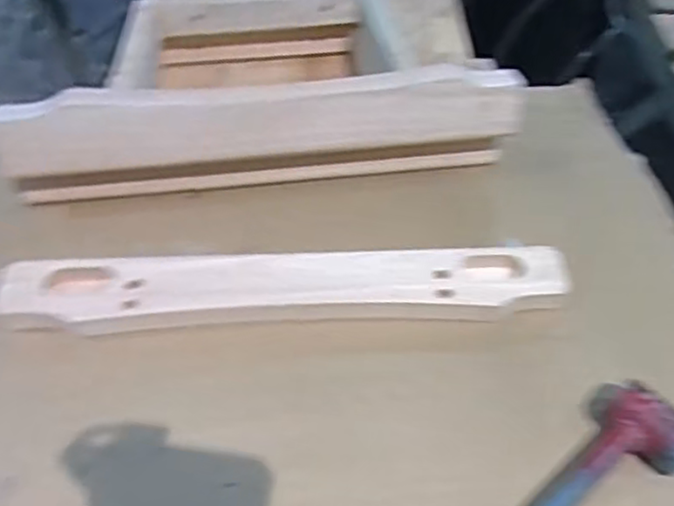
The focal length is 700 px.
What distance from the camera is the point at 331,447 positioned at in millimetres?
543

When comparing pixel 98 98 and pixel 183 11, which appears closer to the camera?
pixel 98 98

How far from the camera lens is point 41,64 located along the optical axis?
6.935 ft

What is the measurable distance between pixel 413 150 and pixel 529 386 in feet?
0.934

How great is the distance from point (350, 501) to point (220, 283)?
22.2 centimetres

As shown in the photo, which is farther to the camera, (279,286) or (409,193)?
(409,193)

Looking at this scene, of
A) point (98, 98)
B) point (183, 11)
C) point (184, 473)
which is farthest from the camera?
point (183, 11)

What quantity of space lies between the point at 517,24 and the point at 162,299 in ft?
2.788

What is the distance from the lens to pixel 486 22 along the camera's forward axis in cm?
125.9

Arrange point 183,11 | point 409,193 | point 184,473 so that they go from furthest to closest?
point 183,11 → point 409,193 → point 184,473

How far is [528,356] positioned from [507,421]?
6.2cm

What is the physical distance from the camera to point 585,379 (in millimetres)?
574

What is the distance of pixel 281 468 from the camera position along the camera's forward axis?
0.527 meters

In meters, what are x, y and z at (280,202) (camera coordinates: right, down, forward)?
(-0.058, -0.052, 0.736)

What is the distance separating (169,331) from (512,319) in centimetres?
29.4

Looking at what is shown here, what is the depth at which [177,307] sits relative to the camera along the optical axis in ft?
1.997

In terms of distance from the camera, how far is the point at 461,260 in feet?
2.076

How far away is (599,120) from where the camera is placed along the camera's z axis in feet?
2.662

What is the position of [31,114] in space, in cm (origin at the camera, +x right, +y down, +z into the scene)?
(-27.4, -12.4, 65.8)

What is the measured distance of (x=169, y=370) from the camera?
0.578 metres

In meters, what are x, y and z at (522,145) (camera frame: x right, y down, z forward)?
(0.206, -0.119, 0.765)

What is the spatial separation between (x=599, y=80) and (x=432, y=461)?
0.901 metres

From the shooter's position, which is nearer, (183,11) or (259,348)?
(259,348)
